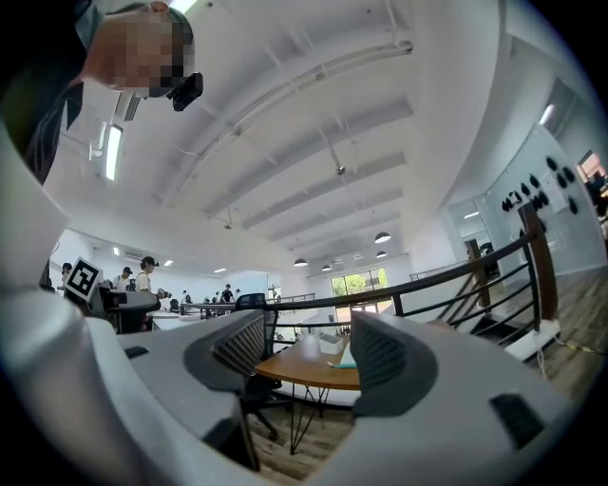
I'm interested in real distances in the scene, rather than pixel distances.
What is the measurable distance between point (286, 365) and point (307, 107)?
3.063 m

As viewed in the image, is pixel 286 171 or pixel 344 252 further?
pixel 344 252

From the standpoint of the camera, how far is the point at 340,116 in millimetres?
2015

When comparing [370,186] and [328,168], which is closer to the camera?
[328,168]

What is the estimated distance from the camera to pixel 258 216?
483.6 centimetres

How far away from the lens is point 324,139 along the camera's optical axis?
188.2 centimetres

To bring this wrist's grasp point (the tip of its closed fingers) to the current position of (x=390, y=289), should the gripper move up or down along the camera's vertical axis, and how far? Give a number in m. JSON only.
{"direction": "down", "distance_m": 0.351}

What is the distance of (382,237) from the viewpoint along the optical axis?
406.6 cm

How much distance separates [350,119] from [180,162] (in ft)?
10.863

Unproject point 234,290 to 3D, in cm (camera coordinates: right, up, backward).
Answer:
(-284.0, -212.7, -526.3)

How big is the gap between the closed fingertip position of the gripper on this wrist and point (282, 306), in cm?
137.2

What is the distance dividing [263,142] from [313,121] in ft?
3.249

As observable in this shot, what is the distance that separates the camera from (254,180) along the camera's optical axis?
3.143 metres

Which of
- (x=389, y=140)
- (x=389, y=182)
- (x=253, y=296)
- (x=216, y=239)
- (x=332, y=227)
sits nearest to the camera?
(x=253, y=296)

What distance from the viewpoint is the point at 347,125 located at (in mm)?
2039

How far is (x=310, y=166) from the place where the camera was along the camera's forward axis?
3.144m

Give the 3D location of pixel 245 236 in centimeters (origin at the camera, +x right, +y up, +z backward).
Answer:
(-229.9, 7.7, -536.1)

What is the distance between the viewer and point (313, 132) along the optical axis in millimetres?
2314

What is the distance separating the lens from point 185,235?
139.60 inches

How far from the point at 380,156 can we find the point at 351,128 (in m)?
1.281

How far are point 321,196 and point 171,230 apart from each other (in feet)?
14.992

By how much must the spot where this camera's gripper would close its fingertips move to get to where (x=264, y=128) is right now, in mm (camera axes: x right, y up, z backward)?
(-682, 1984, -1971)

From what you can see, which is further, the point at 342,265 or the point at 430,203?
the point at 342,265

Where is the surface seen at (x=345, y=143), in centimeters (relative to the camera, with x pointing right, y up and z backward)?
(80.3, 185.1, -241.2)

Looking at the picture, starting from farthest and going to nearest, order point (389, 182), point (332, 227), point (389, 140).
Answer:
point (332, 227) → point (389, 182) → point (389, 140)

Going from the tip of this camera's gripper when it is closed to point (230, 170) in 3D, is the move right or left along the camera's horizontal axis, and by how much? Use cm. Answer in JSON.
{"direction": "left", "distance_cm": 161.8}

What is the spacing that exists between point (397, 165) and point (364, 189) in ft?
3.934
